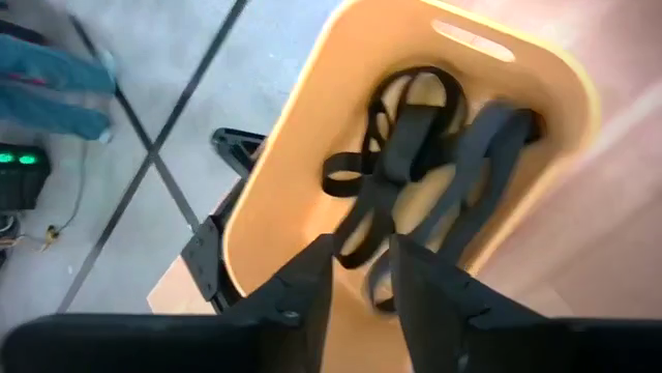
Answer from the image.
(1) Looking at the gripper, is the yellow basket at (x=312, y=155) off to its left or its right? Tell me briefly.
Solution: Pretty sure it's left.
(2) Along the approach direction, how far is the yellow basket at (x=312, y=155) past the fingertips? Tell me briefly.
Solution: About 12.8 cm.
